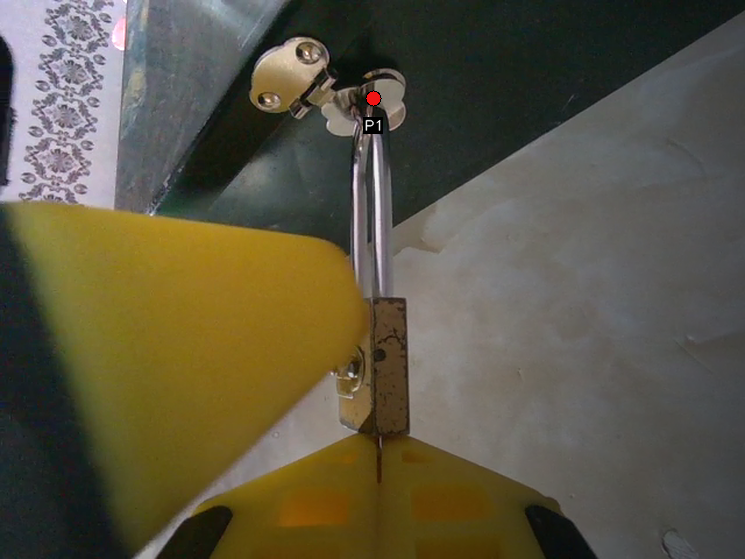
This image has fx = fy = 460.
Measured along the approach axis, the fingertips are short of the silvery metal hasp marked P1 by 4.3 centimeters.
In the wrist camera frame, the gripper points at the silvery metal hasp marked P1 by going up.
